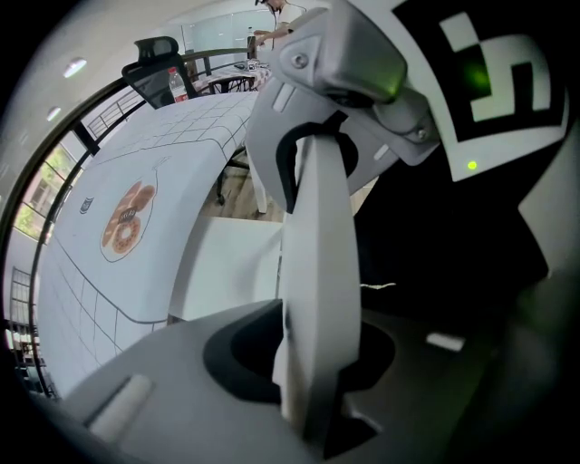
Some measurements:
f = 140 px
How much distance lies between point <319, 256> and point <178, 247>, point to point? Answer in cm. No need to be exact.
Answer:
20cm.
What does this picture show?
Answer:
A fisheye view past a grey and black gripper holding a pale, flat object, with a printed white tabletop, an office chair and a person in the room beyond.
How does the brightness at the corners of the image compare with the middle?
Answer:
The corners are much darker
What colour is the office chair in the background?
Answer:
Black
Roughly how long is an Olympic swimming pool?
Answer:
50 metres
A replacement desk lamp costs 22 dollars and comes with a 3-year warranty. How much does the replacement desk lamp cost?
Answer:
The replacement desk lamp costs 22 dollars.
